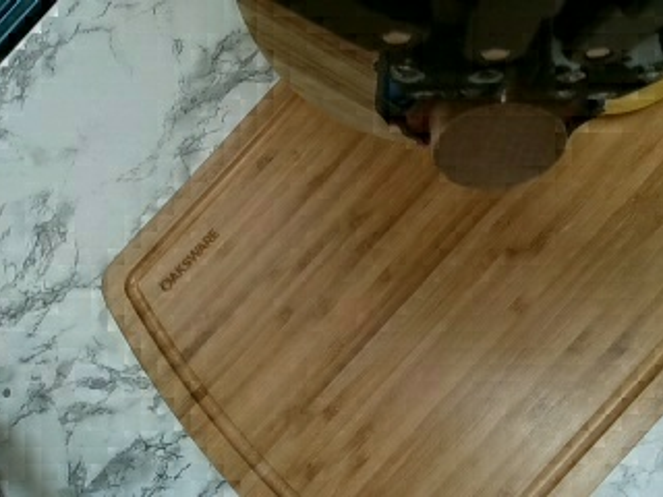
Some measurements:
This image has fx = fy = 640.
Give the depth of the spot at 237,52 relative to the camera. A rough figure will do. 45cm
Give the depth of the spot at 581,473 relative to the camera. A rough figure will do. 32cm
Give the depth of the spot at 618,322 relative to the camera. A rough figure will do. 33cm
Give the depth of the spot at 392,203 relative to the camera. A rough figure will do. 38cm
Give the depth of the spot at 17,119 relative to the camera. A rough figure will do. 49cm
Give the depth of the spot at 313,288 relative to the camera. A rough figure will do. 38cm
